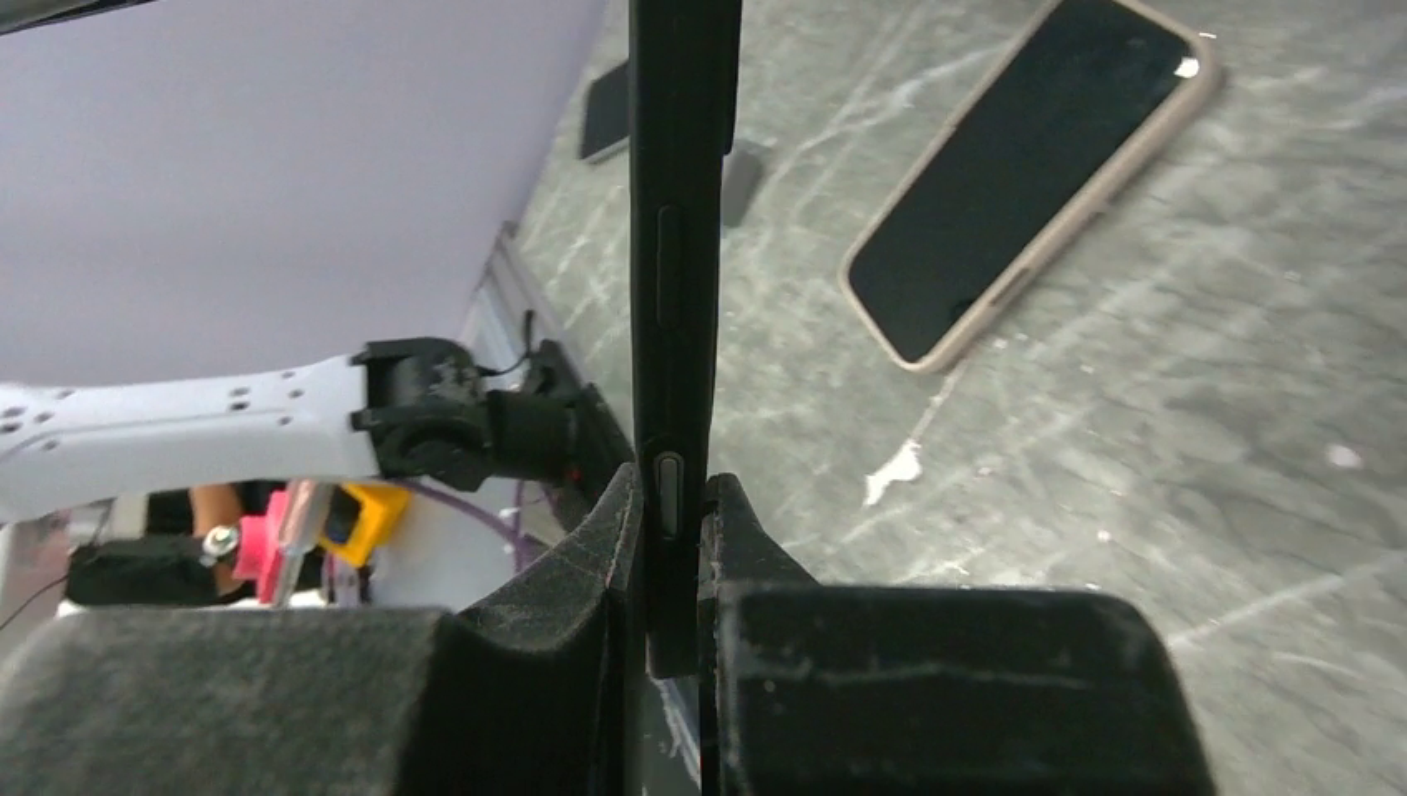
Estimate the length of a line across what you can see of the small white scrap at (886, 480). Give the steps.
True span ≈ 3.3 cm
Edge pixels: (863, 502), (916, 454)
Apparent span = √((916 − 863)² + (502 − 454)²) = 72 px
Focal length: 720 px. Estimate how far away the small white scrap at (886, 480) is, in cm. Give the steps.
Distance = focal length × true span ÷ apparent span = 720 × 3.3 ÷ 72 = 33.0 cm
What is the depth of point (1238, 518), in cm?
21.3
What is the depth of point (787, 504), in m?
0.361
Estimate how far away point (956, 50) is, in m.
0.322
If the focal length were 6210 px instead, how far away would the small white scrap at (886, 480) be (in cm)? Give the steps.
Distance = focal length × true span ÷ apparent span = 6210 × 3.3 ÷ 72 = 284.6 cm
